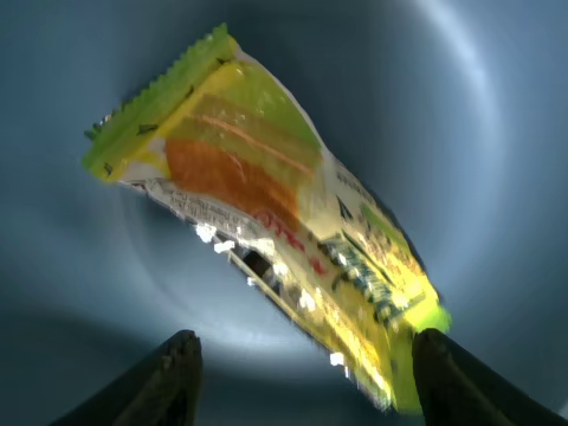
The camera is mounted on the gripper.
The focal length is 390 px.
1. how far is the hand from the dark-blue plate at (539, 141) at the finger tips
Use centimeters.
10.6
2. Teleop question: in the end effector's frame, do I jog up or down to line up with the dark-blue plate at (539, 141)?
up
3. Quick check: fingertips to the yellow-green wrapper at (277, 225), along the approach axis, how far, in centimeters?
2.7
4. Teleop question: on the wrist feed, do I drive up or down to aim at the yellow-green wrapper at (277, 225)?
up
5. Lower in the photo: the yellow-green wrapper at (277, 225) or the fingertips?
the fingertips
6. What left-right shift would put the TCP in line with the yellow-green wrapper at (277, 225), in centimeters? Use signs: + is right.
-0.7
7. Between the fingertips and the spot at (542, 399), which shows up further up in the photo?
the fingertips
